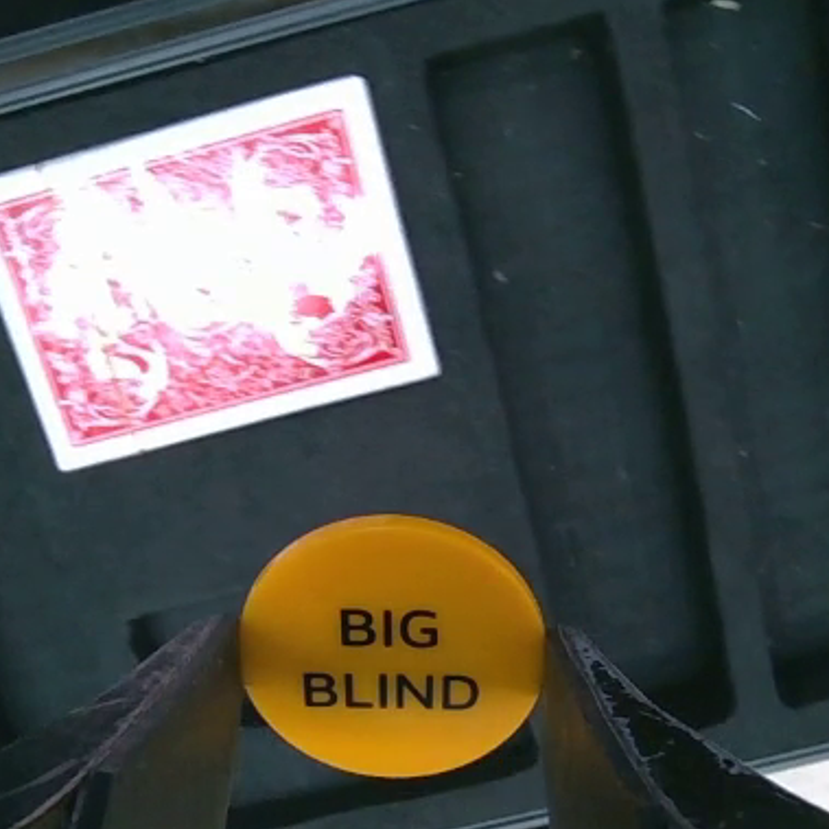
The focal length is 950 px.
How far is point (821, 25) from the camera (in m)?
0.213
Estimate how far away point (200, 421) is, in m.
0.216
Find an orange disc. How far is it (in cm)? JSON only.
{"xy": [390, 657], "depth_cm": 14.5}
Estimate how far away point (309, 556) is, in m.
0.141
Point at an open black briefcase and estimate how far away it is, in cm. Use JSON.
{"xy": [639, 285], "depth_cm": 23.3}
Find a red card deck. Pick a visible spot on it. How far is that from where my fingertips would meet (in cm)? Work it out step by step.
Where the fingertips would meet: pixel (393, 639), depth ≈ 14.8 cm
Red card deck: pixel (197, 267), depth ≈ 20.6 cm
Ahead = object depth - fingertip depth = 20.6 - 14.8 = 5.8 cm
Right of the fingertips ≈ -4.6 cm
Down from the fingertips ≈ -7.1 cm
Straight-line distance = √(ahead² + right² + down²) = √(5.8² + (-4.6)² + (-7.1)²) = 10.3 cm
